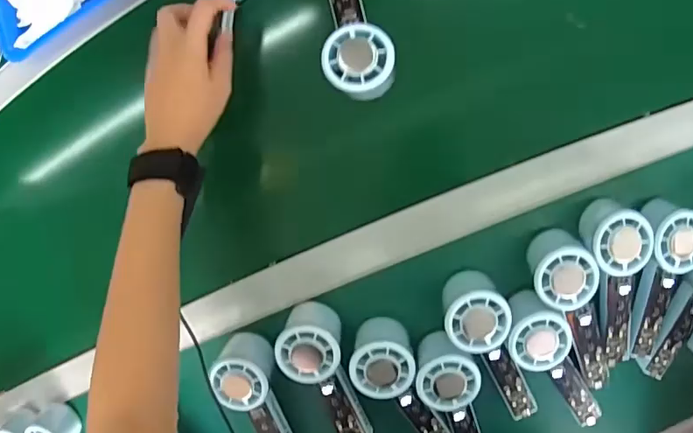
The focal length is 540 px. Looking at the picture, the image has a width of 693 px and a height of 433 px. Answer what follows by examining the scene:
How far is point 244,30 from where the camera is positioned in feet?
1.79

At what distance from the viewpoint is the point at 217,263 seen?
22.35 inches

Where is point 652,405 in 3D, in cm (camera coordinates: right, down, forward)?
(32.4, 18.9, 47.1)

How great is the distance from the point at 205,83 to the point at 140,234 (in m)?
0.13

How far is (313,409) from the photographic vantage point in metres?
0.51

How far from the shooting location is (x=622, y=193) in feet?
1.49

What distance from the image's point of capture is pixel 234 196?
55.9 cm

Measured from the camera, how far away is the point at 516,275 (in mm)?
480

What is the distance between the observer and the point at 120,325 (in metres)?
0.35

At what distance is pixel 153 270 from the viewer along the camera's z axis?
0.37 metres

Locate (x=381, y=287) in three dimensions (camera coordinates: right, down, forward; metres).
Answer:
(0.034, 0.068, 0.506)

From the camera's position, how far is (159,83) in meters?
0.41

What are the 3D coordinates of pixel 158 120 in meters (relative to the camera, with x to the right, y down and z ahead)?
(-0.151, -0.082, 0.414)
